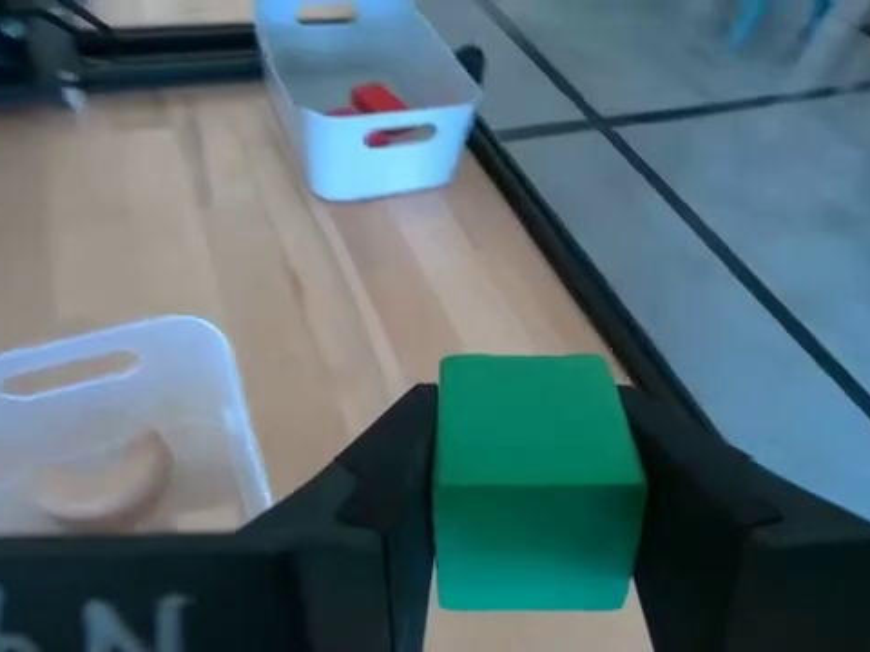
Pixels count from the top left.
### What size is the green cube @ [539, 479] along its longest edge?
4.1 cm

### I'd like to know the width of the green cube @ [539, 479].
2.9 cm

